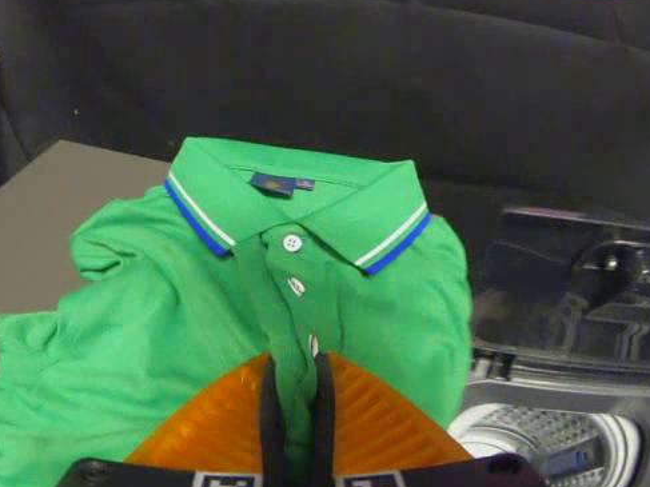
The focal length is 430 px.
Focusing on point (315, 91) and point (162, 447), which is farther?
point (315, 91)

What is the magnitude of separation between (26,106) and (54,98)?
0.312ft

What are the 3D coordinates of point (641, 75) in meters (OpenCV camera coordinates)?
(0.568, -0.301, 0.544)

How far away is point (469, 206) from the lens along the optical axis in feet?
2.915

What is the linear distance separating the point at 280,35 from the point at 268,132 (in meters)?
0.245

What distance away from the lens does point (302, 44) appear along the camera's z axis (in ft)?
2.209

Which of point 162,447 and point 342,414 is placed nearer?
point 162,447

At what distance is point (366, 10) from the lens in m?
0.594

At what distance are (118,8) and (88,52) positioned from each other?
0.565ft

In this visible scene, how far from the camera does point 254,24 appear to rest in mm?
658

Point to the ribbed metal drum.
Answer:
(554, 451)

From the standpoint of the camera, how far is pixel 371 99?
28.89 inches

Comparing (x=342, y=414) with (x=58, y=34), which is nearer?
(x=342, y=414)

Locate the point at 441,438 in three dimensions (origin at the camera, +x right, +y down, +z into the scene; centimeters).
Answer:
(2.9, 5.8, 9.5)

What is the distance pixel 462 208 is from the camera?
2.948 ft

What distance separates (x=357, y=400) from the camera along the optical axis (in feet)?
0.391

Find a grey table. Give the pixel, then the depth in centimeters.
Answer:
(0, 244), 32.6 centimeters

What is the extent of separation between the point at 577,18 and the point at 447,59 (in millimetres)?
246

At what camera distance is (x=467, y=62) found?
2.055 ft

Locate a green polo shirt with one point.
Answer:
(160,311)
